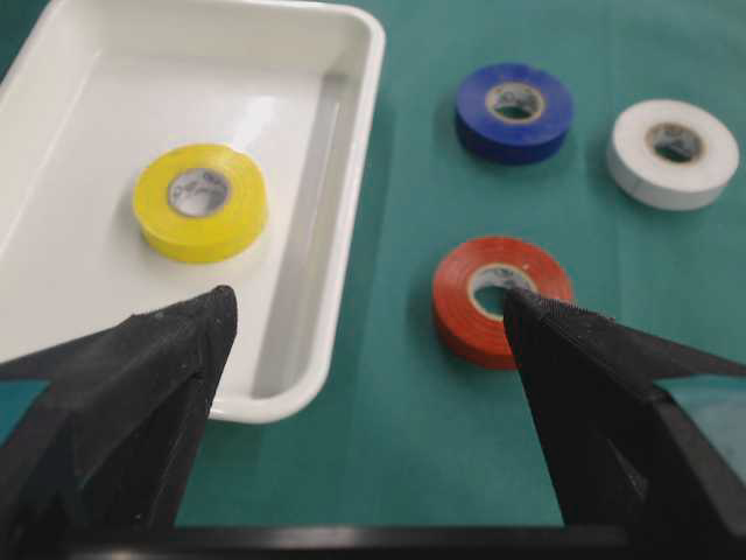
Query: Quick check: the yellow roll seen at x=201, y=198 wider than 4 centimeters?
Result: Yes
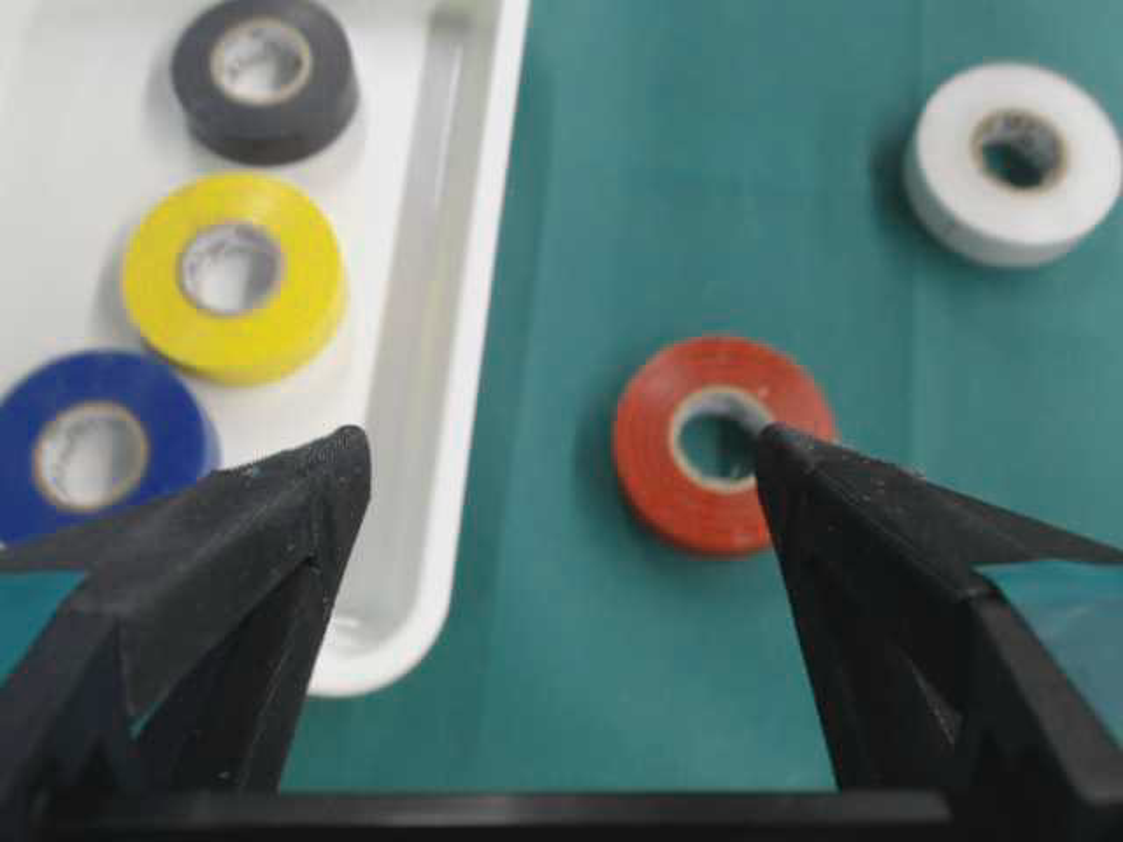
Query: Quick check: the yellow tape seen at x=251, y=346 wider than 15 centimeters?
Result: No
